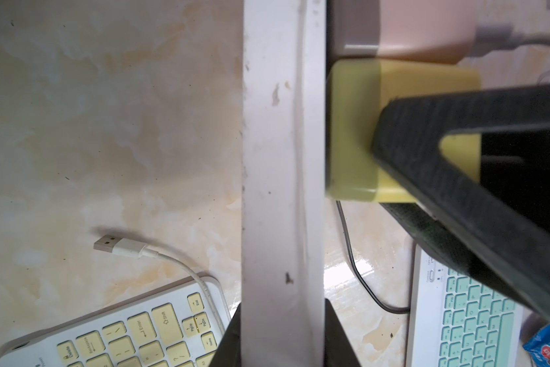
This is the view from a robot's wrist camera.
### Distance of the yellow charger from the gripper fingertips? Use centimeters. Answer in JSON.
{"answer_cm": 8.9}

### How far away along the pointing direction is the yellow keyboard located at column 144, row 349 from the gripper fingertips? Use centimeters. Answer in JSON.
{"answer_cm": 3.6}

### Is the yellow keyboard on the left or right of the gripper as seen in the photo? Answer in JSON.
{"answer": "left"}

